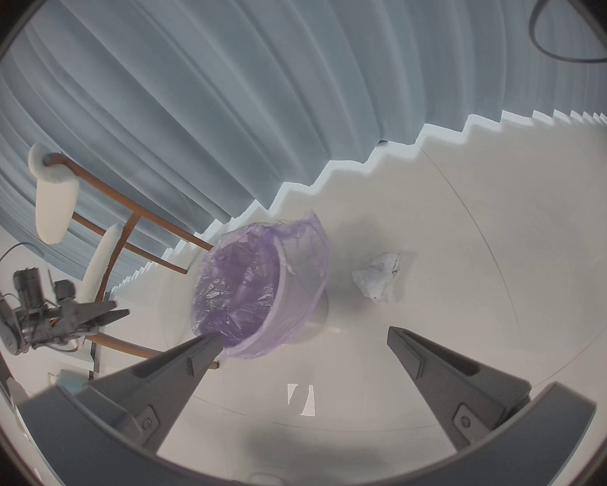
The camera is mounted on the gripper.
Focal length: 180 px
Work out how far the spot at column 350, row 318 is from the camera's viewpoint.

about 39.8cm

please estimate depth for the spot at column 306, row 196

about 67.7cm

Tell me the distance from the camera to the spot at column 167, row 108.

about 34.9cm

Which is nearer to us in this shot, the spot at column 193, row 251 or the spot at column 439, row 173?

the spot at column 439, row 173

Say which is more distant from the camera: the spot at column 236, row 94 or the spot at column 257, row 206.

the spot at column 257, row 206

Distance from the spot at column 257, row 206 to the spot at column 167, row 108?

about 52.2cm

